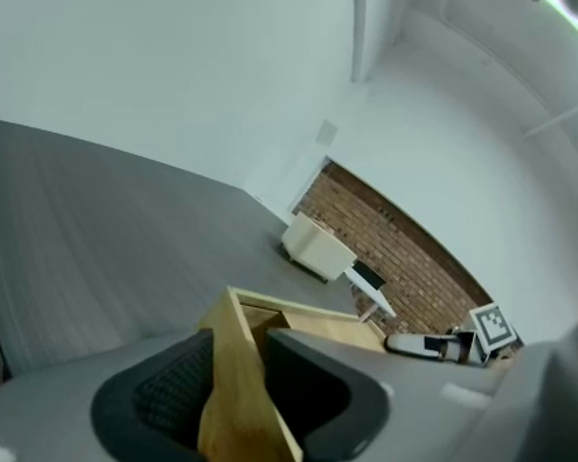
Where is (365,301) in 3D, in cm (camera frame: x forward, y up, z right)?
(201.8, -68.4, 77.4)

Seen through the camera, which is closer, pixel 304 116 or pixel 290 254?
pixel 290 254

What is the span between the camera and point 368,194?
198.9cm

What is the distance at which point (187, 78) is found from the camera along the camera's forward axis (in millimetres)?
458

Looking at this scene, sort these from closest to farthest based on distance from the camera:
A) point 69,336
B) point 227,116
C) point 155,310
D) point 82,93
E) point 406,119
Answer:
1. point 69,336
2. point 155,310
3. point 82,93
4. point 227,116
5. point 406,119

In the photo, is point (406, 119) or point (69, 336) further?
point (406, 119)

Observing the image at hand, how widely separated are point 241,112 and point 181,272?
0.76m

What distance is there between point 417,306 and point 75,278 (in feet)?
8.04

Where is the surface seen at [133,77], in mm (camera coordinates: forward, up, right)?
(325, 370, -337)

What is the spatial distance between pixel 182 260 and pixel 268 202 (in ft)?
4.38

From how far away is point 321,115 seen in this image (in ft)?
5.14

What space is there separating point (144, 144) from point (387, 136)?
1952mm

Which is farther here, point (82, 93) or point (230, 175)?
point (230, 175)

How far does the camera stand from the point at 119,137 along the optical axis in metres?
0.39

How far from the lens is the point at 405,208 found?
1.81m

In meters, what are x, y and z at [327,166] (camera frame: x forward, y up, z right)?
(2.047, 0.638, 0.391)

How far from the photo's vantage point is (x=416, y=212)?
1.79 m

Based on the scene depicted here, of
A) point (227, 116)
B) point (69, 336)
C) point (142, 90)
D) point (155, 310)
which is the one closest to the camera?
point (69, 336)

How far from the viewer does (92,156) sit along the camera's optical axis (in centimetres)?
27.8

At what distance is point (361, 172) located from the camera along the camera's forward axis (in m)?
1.86

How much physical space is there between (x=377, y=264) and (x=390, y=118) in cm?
135.5

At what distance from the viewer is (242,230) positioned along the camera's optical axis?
0.54m

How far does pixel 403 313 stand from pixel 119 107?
251.4 cm
